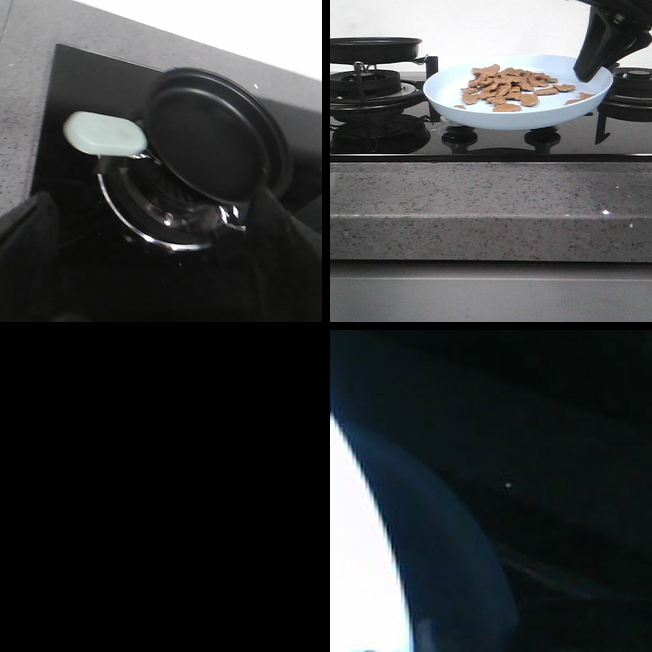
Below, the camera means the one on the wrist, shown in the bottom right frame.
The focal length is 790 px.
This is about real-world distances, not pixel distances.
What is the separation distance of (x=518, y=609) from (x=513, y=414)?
0.046m

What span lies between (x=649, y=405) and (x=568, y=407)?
0.018 meters

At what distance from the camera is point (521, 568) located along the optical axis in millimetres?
185

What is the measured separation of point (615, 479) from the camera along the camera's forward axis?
0.187 metres

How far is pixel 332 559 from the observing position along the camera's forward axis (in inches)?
5.01

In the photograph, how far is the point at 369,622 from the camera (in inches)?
4.71

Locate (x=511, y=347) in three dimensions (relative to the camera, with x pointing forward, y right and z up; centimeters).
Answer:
(19.6, 0.5, 3.5)

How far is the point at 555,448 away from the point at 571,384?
1.6cm

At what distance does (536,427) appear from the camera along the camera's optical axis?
0.192 meters

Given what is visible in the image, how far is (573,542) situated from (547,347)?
48 millimetres

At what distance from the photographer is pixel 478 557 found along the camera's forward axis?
0.181m

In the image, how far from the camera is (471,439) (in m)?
0.193

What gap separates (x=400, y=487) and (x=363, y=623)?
6.5cm

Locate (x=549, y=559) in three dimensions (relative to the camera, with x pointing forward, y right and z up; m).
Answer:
(0.185, 0.013, -0.016)

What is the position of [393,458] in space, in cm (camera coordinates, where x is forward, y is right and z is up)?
(18.7, -2.3, 0.8)

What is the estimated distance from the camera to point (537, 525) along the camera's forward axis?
0.188 metres

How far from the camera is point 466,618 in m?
0.174

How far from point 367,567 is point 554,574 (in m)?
0.073
